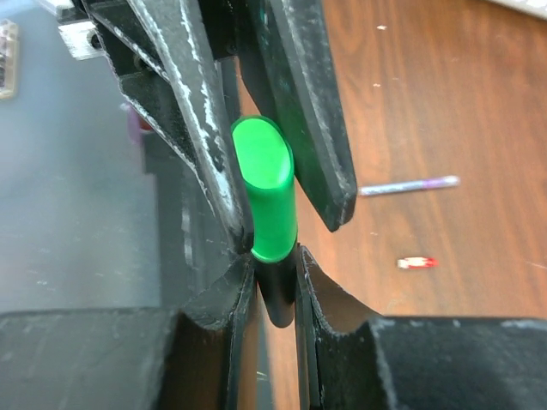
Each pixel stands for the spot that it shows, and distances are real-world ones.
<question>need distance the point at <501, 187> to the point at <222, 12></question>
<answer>410 millimeters.</answer>
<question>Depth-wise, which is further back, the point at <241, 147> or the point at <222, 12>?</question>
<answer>The point at <222, 12>.</answer>
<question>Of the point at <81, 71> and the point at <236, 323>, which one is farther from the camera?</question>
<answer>The point at <81, 71>.</answer>
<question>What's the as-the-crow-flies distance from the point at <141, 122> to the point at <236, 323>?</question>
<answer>531 millimeters.</answer>
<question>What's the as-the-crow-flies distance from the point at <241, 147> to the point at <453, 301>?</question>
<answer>394 millimeters.</answer>
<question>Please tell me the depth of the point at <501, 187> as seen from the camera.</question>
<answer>398 millimeters.</answer>
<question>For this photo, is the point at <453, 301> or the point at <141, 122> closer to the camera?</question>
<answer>The point at <453, 301>.</answer>
